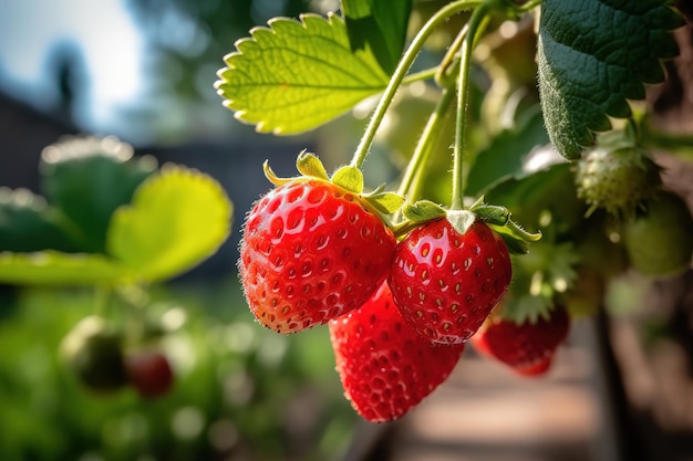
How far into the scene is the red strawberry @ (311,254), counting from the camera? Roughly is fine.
21 cm
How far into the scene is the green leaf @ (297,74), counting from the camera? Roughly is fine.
24 cm
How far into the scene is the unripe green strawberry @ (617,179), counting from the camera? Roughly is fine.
23 cm
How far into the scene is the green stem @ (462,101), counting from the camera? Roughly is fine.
21 cm
